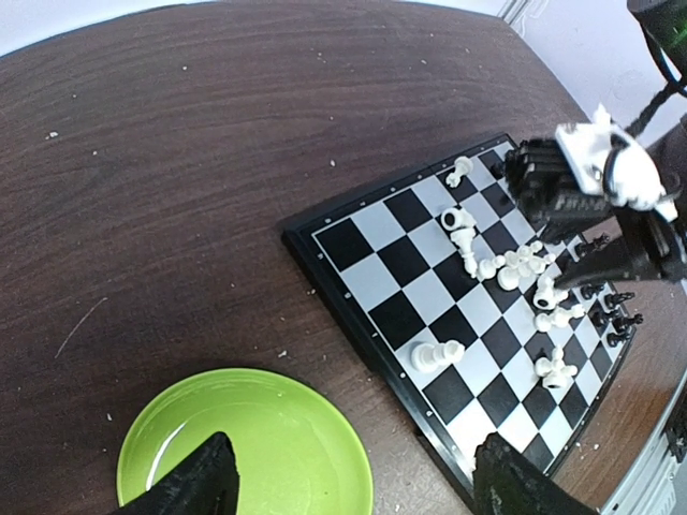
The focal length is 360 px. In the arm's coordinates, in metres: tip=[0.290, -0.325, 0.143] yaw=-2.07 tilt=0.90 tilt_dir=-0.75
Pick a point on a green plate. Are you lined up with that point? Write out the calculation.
Green plate: at (302, 458)
Where the gripper would land if lowered vertically: (294, 437)
Offset right in the image ≈ 0.005 m
Offset up in the image ≈ -0.014 m
Image right, in the arm's axes = (cos(yaw), sin(yaw)) = (cos(-2.07), sin(-2.07)) = (-0.479, -0.878)
Image up, in the arm's axes = (-sin(yaw), cos(yaw)) = (0.878, -0.479)
Move = offset right × image right + offset up × image up = 0.005 × (-0.479, -0.878) + (-0.014) × (0.878, -0.479) = (-0.015, 0.002) m
Goal = tip + move = (0.290, -0.325) + (-0.015, 0.002) = (0.275, -0.323) m
Length of the move = √((-0.015)² + 0.002²) = 0.015 m
Lined up (within 0.02 m)? 0.015 < 0.02, so yes
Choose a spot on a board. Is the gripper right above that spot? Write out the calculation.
Board: at (376, 252)
Where the gripper would land if lowered vertically: (294, 437)
Offset right in the image ≈ 0.047 m
Offset up in the image ≈ 0.125 m
Image right, in the arm's axes = (cos(yaw), sin(yaw)) = (cos(-2.07), sin(-2.07)) = (-0.479, -0.878)
Image up, in the arm's axes = (-sin(yaw), cos(yaw)) = (0.878, -0.479)
Move = offset right × image right + offset up × image up = 0.047 × (-0.479, -0.878) + 0.125 × (0.878, -0.479) = (0.087, -0.101) m
Goal = tip + move = (0.290, -0.325) + (0.087, -0.101) = (0.377, -0.426) m
Length of the move = √(0.087² + (-0.101)²) = 0.133 m
Lined up (within 0.02 m)? 0.133 ≥ 0.02, so no
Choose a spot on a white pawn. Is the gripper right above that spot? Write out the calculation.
White pawn: at (464, 165)
Where the gripper would land if lowered vertically: (294, 437)
Offset right in the image ≈ 0.125 m
Offset up in the image ≈ 0.215 m
Image right, in the arm's axes = (cos(yaw), sin(yaw)) = (cos(-2.07), sin(-2.07)) = (-0.479, -0.878)
Image up, in the arm's axes = (-sin(yaw), cos(yaw)) = (0.878, -0.479)
Move = offset right × image right + offset up × image up = 0.125 × (-0.479, -0.878) + 0.215 × (0.878, -0.479) = (0.129, -0.213) m
Goal = tip + move = (0.290, -0.325) + (0.129, -0.213) = (0.419, -0.538) m
Length of the move = √(0.129² + (-0.213)²) = 0.249 m
Lined up (within 0.02 m)? 0.249 ≥ 0.02, so no
